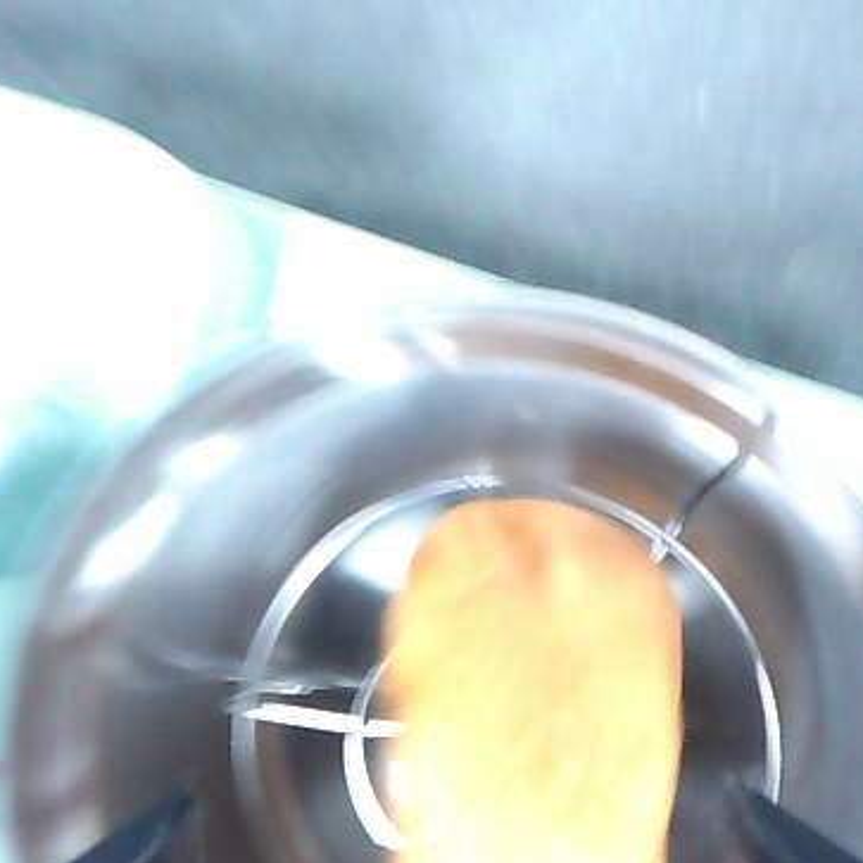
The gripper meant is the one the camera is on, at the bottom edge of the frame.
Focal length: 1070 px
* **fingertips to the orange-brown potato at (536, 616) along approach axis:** 7.2 centimeters
